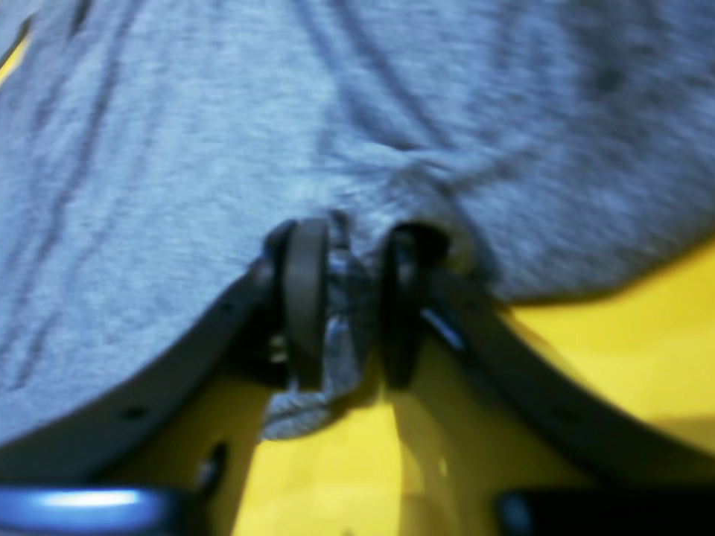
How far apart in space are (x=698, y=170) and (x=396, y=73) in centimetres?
9.4

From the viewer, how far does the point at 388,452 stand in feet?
0.47

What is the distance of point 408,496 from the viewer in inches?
5.41

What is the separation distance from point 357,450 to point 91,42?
328mm

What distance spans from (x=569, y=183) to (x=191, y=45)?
219mm

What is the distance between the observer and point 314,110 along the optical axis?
0.16m

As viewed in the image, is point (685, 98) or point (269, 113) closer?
point (685, 98)

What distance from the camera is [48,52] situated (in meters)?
0.33

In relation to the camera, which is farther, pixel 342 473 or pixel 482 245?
pixel 342 473

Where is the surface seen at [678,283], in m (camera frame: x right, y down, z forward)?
(0.080, 0.004, 0.098)

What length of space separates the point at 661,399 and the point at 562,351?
0.091ft

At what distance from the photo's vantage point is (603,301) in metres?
0.10

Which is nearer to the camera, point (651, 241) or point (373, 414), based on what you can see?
point (651, 241)

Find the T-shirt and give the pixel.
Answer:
[157,150]

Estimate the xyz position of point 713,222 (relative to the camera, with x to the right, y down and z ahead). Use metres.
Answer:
(0.081, -0.010, 0.090)

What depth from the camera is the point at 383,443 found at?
0.14m

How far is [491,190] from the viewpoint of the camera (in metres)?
0.11

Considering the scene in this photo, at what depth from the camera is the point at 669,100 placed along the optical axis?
0.09 metres
